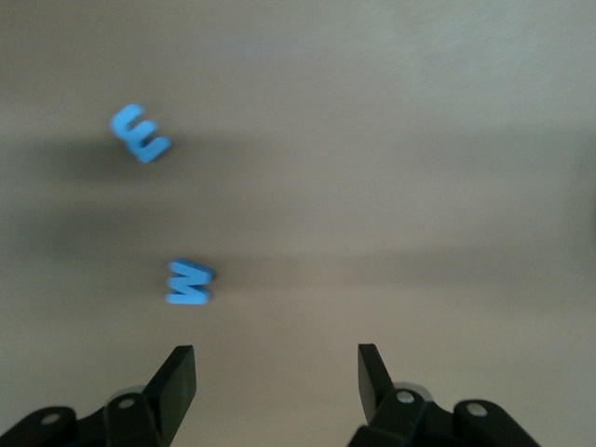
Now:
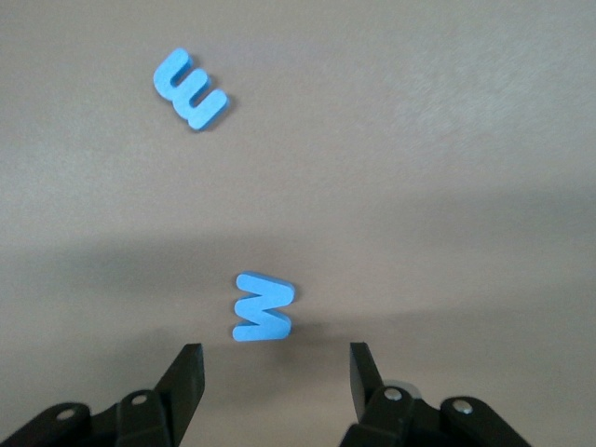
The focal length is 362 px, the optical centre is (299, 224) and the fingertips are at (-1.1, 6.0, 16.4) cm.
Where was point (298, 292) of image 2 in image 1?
[216, 275]
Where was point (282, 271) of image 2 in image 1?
[204, 260]
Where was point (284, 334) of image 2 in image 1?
[204, 301]
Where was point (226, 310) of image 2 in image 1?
[159, 282]
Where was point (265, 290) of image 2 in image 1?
[191, 273]
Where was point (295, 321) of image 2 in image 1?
[214, 291]
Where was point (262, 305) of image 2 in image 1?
[188, 282]
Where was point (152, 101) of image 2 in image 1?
[111, 137]
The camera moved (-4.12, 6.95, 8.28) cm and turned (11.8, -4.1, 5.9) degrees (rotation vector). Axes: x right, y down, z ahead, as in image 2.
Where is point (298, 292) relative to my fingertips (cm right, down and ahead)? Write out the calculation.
Same point in image 1: (216, 275)
Lens distortion: small
With the camera's turn undone = (216, 275) rotated by (-11.8, 4.1, -5.9) degrees = (249, 361)
Disparity in y = 361 - 292 = 69 px
Pixels from centre = 361 - 224 = 137 px
Depth = (focal length * move down - pixels from centre * move ahead) / disparity = (362 * 6.95 - 137 * 8.28) / 69 = (2515.9 - 1134.36) / 69 = 1381.54 / 69 = 20.0 cm
Right of the camera = (x - centre x) * depth / focal length = (298 - 299) * 20.0 / 362 = -0.1 cm
Down from the camera = (y - centre y) * depth / focal length = (292 - 224) * 20.0 / 362 = 3.8 cm
From the fingertips = (right, down, depth) - fingertips = (-0.1, 3.8, 20.0) - (-1.1, 6.0, 16.4) = (1.0, -2.2, 3.6) cm
If I closed now, would that point be between the fingertips? no
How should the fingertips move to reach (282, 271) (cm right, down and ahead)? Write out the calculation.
Same point in image 1: (204, 260)
Lens distortion: small
With the camera's turn undone = (204, 260) rotated by (-11.8, 4.1, -5.9) degrees = (236, 345)
Disparity in y = 345 - 271 = 74 px
Pixels from centre = 345 - 224 = 121 px
Depth = (focal length * move down - pixels from centre * move ahead) / disparity = (362 * 6.95 - 121 * 8.28) / 74 = (2515.9 - 1001.88) / 74 = 1514.02 / 74 = 20.5 cm
Right of the camera = (x - centre x) * depth / focal length = (282 - 299) * 20.5 / 362 = -1.0 cm
Down from the camera = (y - centre y) * depth / focal length = (271 - 224) * 20.5 / 362 = 2.7 cm
From the fingertips = (right, down, depth) - fingertips = (-1.0, 2.7, 20.5) - (-1.1, 6.0, 16.4) = (0.1, -3.3, 4.1) cm
If I closed now, would that point be between the fingertips? no
